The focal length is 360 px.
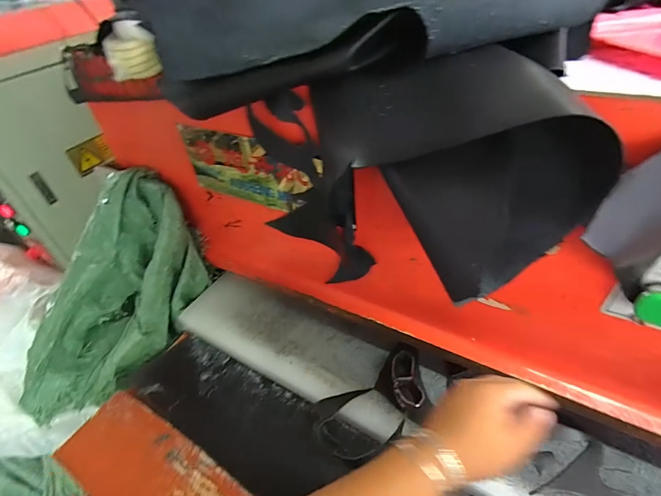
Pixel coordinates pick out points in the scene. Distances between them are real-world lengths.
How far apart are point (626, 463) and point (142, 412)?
0.633m

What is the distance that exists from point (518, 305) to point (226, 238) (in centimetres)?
45.7

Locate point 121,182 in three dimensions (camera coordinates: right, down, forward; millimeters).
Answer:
(-345, -109, 587)

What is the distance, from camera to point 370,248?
0.464 m

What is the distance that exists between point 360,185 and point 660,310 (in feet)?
0.965

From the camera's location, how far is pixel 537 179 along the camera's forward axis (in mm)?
246

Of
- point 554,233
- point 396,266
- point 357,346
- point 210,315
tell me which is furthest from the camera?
point 210,315

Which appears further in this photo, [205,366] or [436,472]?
[205,366]

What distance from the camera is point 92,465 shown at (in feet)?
1.571

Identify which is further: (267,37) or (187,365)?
(187,365)

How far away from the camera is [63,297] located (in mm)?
583

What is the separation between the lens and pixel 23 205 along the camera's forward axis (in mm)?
914

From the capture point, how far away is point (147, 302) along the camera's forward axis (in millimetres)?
586

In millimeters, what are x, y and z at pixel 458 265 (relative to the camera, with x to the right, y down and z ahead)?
(100, 14, 279)

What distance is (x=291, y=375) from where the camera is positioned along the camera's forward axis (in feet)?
1.792

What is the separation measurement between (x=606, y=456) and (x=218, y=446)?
497 mm

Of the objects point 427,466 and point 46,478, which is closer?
point 427,466

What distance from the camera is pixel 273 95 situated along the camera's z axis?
36.5cm

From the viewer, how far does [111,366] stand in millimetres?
602

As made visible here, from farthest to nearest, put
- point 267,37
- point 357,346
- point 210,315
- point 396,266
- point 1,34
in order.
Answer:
point 1,34 > point 210,315 > point 357,346 > point 396,266 > point 267,37

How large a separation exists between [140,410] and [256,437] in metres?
0.175

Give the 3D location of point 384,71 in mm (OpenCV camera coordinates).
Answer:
(45, -147, 297)

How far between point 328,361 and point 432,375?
0.155 m
